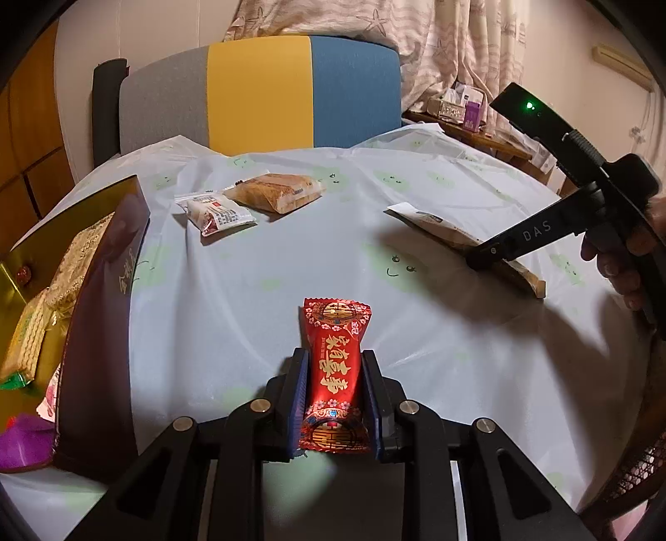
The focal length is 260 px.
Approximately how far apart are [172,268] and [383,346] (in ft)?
0.537

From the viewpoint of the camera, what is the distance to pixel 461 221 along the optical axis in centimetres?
25.7

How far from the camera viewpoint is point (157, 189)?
27.1cm

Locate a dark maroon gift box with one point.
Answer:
[104,312]

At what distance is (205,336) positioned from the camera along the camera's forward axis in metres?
0.133

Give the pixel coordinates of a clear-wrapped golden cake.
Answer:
[277,192]

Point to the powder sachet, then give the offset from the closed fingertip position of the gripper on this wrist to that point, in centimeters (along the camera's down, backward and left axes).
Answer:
[437,229], offset (-9.1, -8.9, -10.0)

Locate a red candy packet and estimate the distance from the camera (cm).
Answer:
(335,375), 10.6 cm

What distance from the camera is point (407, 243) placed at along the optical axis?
21.3cm

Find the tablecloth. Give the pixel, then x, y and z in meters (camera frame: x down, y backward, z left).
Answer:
[250,291], at (0.001, -0.160, 0.052)

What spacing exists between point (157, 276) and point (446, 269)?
22.9 centimetres

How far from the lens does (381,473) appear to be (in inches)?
3.53

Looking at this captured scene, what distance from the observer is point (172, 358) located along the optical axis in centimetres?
12.2

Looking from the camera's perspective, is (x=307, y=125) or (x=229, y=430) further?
(x=307, y=125)

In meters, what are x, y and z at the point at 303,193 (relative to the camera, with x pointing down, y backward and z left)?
(-0.092, -0.232, 0.026)

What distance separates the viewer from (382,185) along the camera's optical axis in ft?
0.990

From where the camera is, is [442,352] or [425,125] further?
[425,125]

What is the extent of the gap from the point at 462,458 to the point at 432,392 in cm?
5.9

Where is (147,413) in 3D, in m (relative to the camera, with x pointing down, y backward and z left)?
(0.064, -0.097, 0.096)

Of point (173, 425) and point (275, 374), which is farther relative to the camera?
point (275, 374)

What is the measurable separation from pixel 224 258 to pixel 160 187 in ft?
0.700

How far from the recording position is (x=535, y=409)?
10.7cm
